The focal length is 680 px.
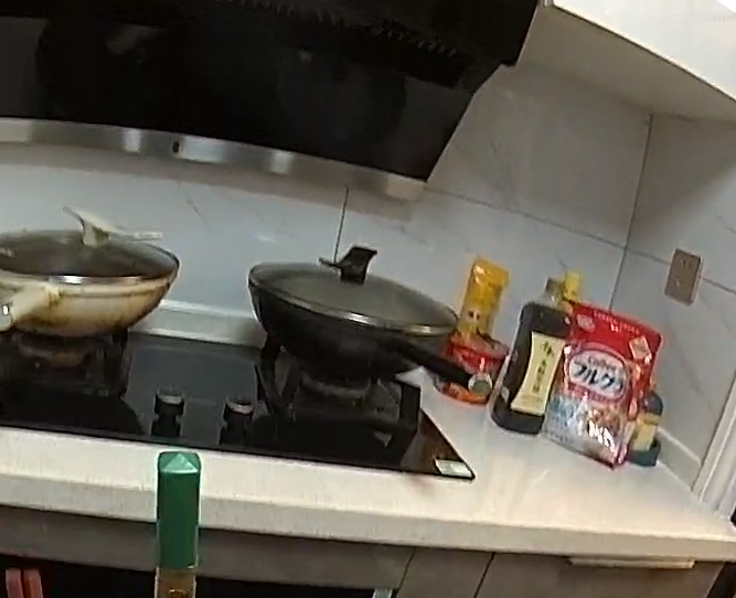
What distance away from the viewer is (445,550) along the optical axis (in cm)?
83.3

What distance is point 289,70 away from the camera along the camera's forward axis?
1.058 meters

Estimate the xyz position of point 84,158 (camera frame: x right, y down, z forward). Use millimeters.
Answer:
(-488, -269, 1131)

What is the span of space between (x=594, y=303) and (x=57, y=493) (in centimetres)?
122.2

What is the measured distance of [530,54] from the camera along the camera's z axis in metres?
1.263

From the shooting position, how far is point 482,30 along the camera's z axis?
3.034ft

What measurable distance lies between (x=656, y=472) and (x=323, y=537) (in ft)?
2.447

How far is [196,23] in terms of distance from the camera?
3.180ft

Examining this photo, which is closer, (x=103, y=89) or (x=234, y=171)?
(x=103, y=89)

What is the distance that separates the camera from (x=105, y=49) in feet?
3.177

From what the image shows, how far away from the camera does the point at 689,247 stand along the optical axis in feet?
4.243

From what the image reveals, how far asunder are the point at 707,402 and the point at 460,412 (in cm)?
49.2

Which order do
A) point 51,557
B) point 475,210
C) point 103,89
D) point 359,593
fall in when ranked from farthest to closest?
point 475,210, point 103,89, point 359,593, point 51,557

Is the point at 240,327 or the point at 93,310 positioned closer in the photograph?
the point at 93,310

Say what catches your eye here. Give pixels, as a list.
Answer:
- green chopstick (177, 525)

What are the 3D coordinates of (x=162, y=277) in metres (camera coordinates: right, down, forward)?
(-0.278, -0.033, 0.906)

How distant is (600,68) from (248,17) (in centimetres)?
65.0

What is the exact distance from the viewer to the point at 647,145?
1.454m
